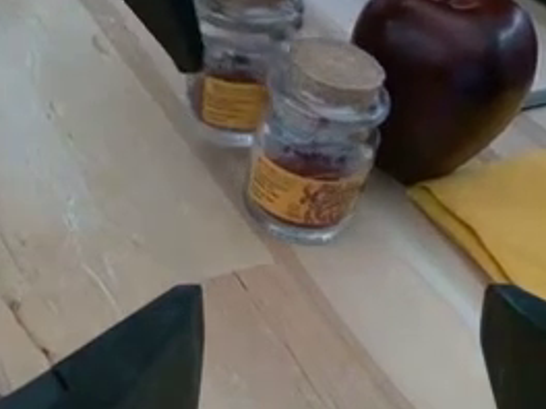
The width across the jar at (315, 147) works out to 3.7 centimetres.
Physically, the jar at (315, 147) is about 6.6 centimetres in length.
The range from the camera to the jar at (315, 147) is 20.6 centimetres.
